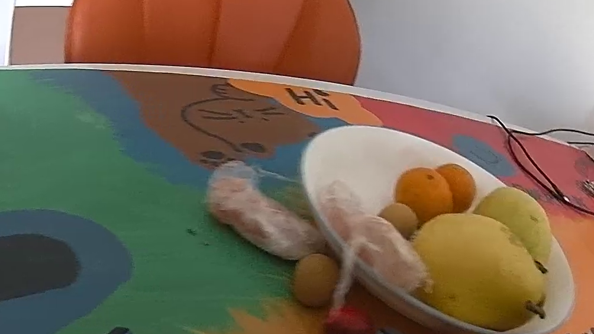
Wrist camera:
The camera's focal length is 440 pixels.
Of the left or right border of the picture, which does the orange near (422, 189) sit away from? left
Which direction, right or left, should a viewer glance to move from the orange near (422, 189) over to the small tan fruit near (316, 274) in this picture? left
